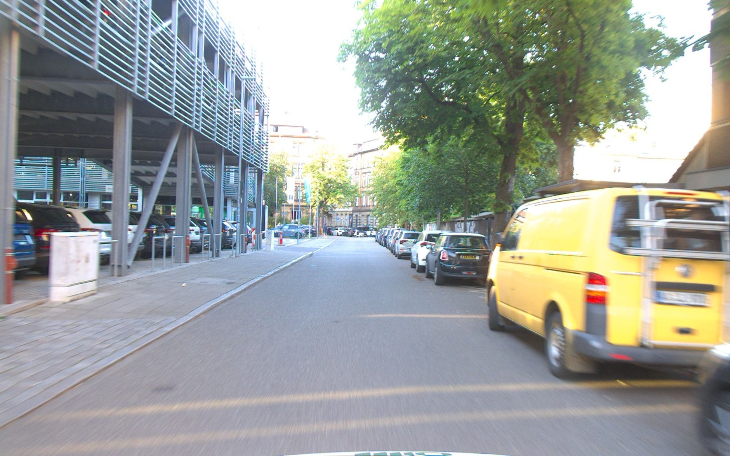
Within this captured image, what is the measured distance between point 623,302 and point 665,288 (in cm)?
39

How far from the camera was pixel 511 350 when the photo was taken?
7758mm

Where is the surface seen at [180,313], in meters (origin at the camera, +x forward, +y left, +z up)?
(10.21, 3.17, -1.42)

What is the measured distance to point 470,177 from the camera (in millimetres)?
34598

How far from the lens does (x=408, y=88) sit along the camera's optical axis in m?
22.0

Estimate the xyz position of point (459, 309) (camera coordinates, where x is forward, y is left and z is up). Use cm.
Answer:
(1161, -167, -154)

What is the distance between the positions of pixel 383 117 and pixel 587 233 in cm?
1765

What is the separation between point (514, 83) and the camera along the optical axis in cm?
1641

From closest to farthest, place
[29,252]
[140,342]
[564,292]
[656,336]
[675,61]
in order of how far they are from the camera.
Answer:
[656,336], [564,292], [140,342], [675,61], [29,252]

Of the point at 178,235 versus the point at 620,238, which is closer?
the point at 620,238

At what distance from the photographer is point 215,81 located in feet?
74.3

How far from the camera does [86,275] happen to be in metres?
11.1

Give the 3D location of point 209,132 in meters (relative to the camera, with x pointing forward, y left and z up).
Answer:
(25.30, 6.67, 3.61)

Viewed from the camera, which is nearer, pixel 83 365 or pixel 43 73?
pixel 83 365

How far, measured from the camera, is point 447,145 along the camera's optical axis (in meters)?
28.9

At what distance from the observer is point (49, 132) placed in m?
24.9

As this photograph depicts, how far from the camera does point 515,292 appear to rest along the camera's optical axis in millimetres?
8395

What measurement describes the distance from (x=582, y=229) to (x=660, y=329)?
1.19m

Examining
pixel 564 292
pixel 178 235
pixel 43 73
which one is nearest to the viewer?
pixel 564 292

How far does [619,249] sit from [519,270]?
244cm

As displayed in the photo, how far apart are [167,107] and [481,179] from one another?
18.1m

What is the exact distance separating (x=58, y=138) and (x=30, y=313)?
2398 cm

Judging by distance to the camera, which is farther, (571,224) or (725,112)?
(725,112)
